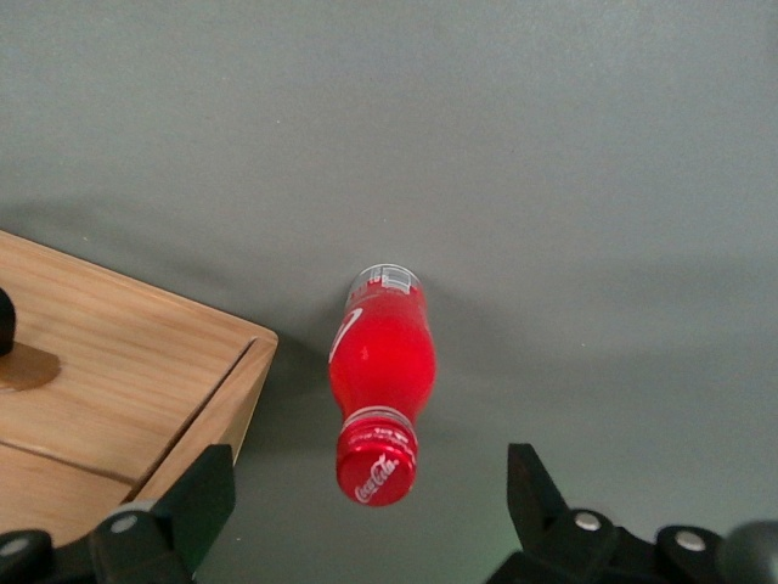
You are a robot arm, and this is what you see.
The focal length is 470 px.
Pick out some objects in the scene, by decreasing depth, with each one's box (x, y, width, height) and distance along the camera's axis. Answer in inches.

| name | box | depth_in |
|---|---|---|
| wooden box | [0, 232, 277, 313] | 8.4 |
| red Coca-Cola bottle | [329, 264, 106, 242] | 8.1 |

